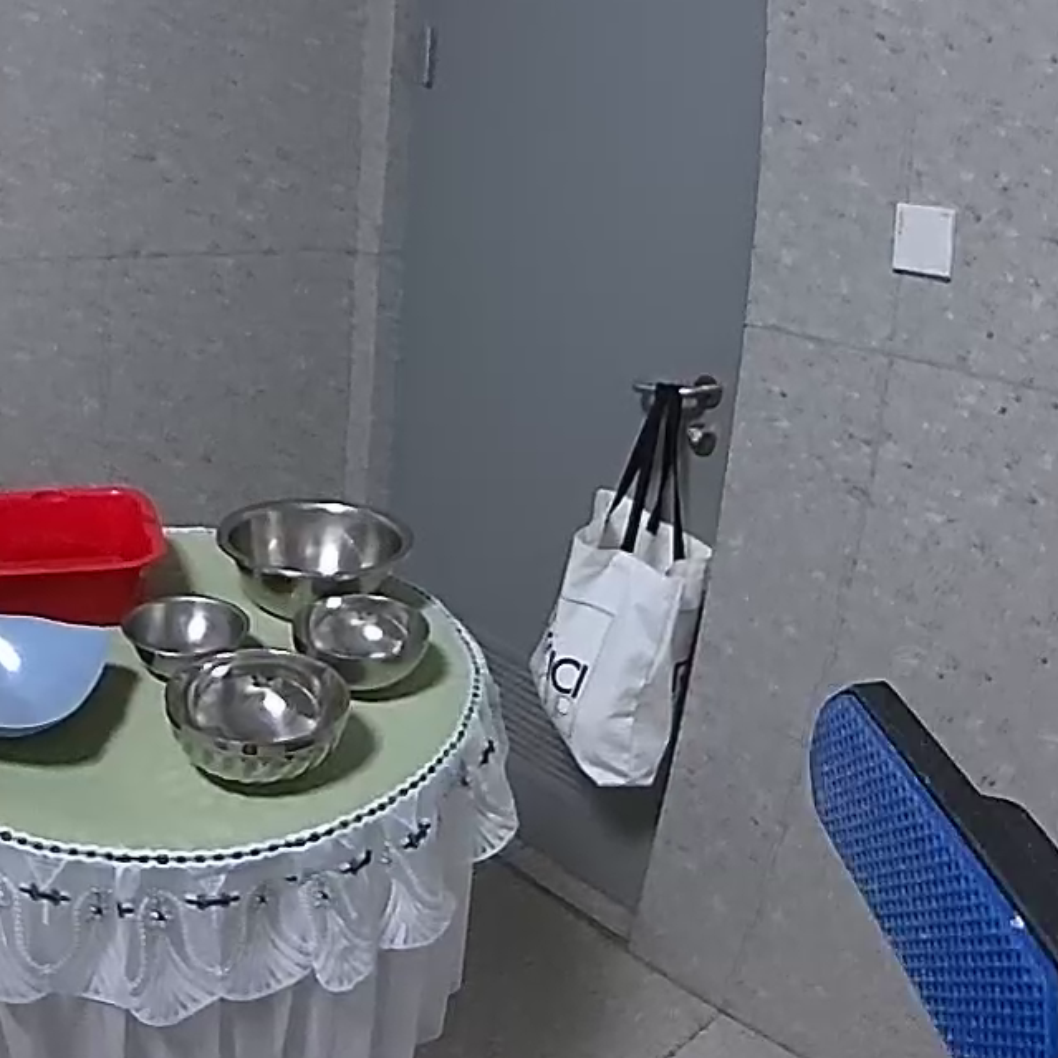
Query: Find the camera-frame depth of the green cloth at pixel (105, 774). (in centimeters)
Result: 73.4 centimeters.
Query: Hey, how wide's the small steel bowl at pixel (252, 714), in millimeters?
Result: 134 millimeters.
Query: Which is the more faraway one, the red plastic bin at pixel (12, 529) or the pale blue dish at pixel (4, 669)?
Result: The red plastic bin.
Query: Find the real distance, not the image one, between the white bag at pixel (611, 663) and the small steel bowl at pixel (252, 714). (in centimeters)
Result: 88.2 centimeters.
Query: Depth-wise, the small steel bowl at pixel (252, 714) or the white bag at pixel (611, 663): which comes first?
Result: The small steel bowl.
